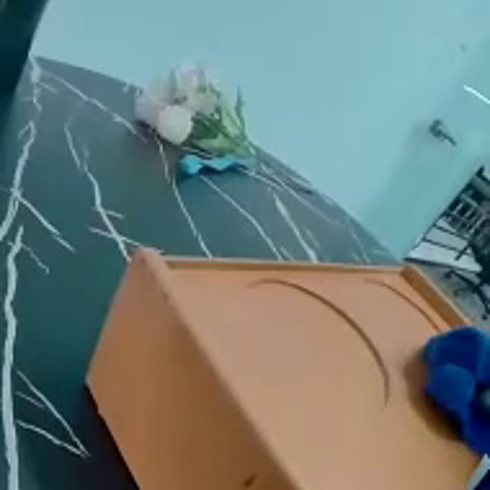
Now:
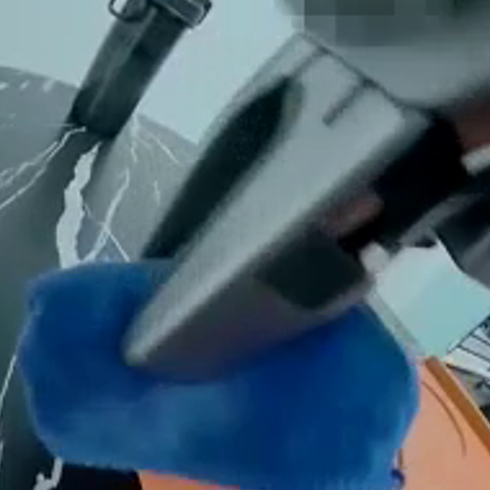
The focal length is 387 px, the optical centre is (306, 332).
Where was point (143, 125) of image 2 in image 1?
[42, 67]
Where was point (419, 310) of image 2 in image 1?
[383, 210]
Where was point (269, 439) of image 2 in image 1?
moved
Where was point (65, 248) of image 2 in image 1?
out of view
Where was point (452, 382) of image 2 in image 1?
[424, 286]
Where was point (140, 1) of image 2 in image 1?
out of view
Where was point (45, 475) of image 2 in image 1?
out of view
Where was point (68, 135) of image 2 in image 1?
out of view
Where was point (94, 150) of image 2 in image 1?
out of view
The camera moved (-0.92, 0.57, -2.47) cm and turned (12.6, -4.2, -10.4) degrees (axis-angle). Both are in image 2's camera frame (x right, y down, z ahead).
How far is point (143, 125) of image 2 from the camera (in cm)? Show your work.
Same point in image 1: (42, 67)
Lens distortion: too large to triangulate
Depth ≈ 53.9 cm
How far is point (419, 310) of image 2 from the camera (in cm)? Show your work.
Same point in image 1: (383, 210)
Lens distortion: small
Without the rotation = (383, 210) rotated by (-12.6, 4.2, 10.4) degrees = (422, 315)
Shift in y = 315 - 310 = 5 px, too small to triangulate
Depth ≈ 222.2 cm
